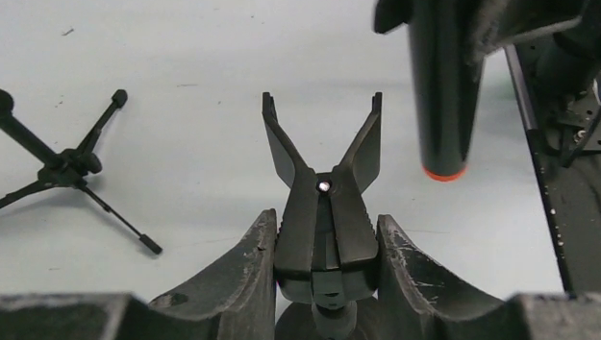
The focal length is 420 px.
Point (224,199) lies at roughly 426 mm from the camera.
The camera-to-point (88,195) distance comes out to 444 mm.
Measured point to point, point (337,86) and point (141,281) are 292 mm apart.
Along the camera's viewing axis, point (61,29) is 588 mm out.
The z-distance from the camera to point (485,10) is 149 mm.
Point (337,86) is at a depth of 489 mm.
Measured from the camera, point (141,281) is 390 mm away.
